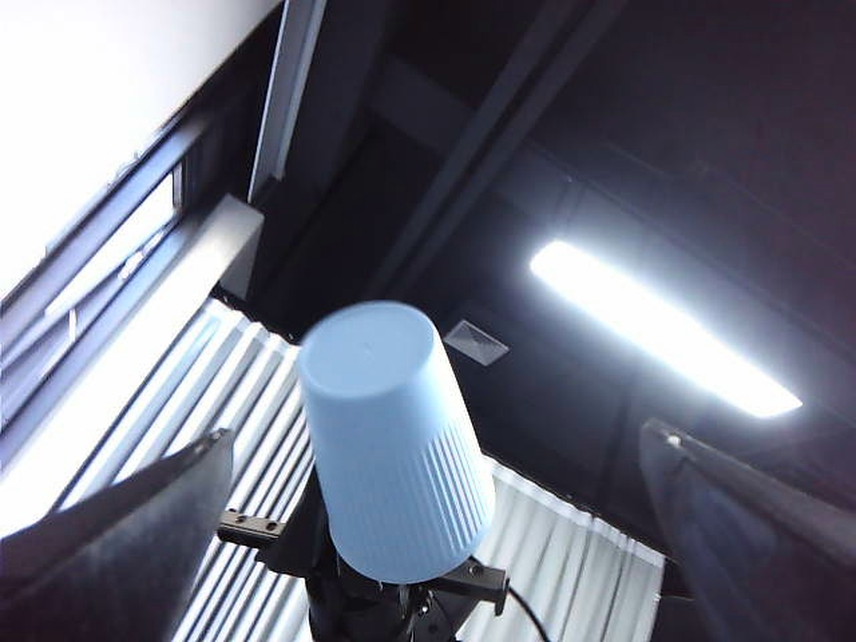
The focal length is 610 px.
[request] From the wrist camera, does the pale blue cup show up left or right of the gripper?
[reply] left
